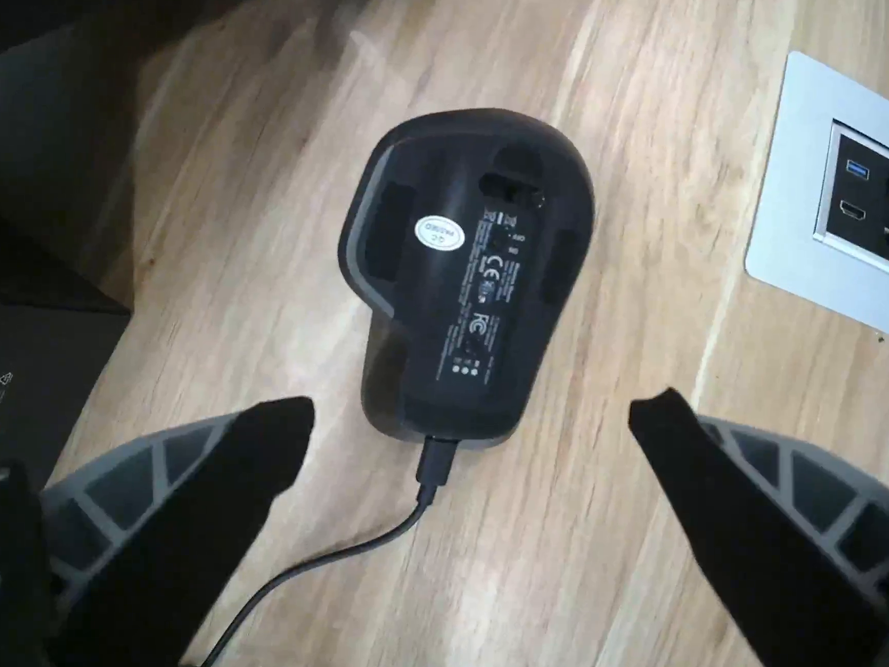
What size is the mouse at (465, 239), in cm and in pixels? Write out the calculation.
Real span ≈ 11.5 cm
Edges: (391, 435), (513, 112)
Span in pixels = sqrt((513 - 391)^2 + (435 - 112)^2) = 345 px
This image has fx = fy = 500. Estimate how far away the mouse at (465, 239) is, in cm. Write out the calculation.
Depth = focal length * real span / span in pixels = 500 * 11.5 / 345 = 16.7 cm
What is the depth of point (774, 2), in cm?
23.2
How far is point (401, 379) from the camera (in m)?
0.16
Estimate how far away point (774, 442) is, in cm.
7.9
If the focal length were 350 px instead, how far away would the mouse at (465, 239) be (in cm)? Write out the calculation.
Depth = focal length * real span / span in pixels = 350 * 11.5 / 345 = 11.7 cm
